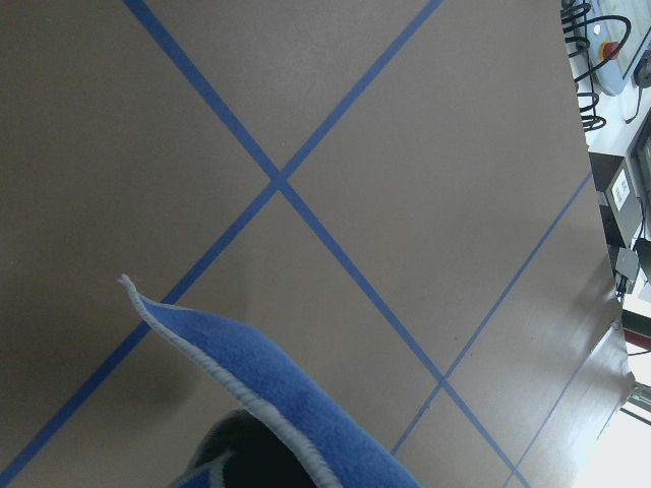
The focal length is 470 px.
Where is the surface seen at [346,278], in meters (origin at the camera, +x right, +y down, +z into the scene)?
(0.020, 0.031, 0.466)

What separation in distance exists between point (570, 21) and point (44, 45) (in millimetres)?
704

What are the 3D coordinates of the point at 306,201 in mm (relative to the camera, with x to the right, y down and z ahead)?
(-17, -39, 410)

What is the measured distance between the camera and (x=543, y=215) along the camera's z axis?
0.675m

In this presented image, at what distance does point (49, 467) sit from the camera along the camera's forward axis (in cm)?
33.5

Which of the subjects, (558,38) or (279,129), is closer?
(279,129)

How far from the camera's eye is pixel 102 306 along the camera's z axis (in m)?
0.326

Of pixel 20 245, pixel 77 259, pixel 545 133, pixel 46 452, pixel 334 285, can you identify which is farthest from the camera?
pixel 545 133

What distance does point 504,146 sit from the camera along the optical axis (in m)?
0.568

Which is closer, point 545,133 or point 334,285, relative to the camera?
point 334,285

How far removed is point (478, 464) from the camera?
0.779 m

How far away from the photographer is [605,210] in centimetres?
92.2

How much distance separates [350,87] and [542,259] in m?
0.461

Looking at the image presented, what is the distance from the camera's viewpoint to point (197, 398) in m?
0.397

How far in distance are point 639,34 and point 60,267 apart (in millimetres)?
1020

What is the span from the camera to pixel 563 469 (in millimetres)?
1073

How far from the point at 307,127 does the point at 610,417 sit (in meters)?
1.220

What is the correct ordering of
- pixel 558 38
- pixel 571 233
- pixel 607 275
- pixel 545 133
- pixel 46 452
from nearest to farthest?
1. pixel 46 452
2. pixel 558 38
3. pixel 545 133
4. pixel 571 233
5. pixel 607 275

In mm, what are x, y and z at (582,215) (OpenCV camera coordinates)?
(408, -51, 752)

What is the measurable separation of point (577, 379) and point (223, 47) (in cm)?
95.0

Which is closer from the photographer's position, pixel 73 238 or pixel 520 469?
pixel 73 238

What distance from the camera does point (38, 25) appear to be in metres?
0.261

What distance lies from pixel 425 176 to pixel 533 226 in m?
0.257
